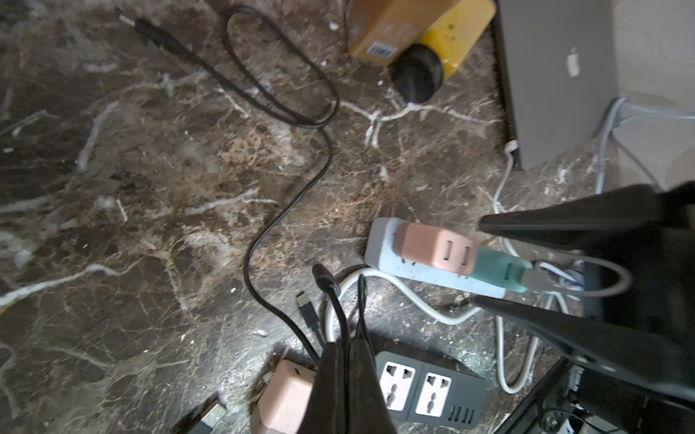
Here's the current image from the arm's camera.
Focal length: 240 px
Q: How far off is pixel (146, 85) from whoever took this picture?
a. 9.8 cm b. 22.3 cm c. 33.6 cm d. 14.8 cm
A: d.
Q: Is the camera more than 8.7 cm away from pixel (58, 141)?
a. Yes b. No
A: a.
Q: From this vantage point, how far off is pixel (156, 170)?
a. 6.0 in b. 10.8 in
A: a.
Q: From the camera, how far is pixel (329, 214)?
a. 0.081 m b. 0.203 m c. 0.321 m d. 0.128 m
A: b.
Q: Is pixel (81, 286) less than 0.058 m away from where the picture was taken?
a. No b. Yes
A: a.
